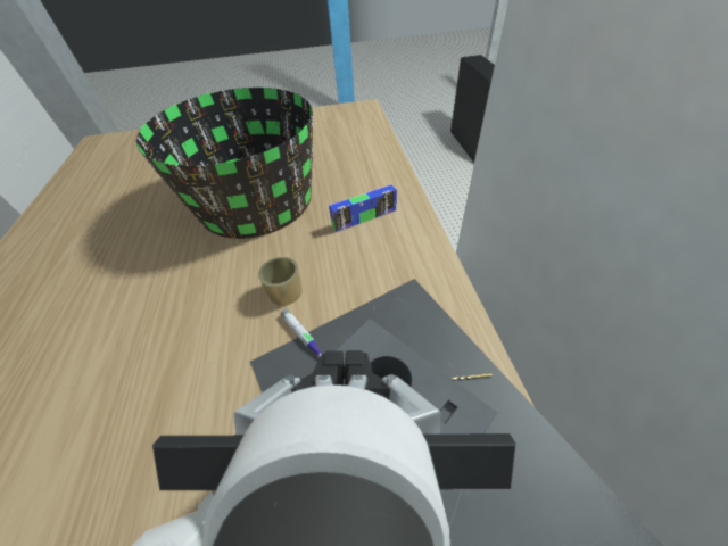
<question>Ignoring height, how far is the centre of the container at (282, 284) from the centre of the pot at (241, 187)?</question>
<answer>23.6 centimetres</answer>
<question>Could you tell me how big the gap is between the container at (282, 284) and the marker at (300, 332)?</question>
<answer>1.2 centimetres</answer>
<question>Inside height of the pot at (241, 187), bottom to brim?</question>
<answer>14.6 centimetres</answer>
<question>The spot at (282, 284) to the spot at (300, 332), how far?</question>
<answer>6.4 centimetres</answer>
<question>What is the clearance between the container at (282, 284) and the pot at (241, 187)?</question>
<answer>9.7 centimetres</answer>
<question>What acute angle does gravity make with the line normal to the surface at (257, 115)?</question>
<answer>80°</answer>
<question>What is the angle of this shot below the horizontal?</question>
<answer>48°</answer>
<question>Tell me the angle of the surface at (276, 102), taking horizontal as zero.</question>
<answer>81°</answer>
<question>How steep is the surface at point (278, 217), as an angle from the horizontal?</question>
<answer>78°</answer>
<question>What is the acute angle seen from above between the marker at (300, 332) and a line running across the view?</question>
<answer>50°</answer>
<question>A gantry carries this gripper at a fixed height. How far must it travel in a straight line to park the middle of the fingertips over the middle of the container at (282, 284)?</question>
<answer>24.0 centimetres</answer>
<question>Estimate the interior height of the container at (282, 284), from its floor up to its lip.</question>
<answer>4.1 centimetres</answer>
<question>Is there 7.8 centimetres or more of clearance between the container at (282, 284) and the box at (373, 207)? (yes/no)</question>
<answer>yes</answer>
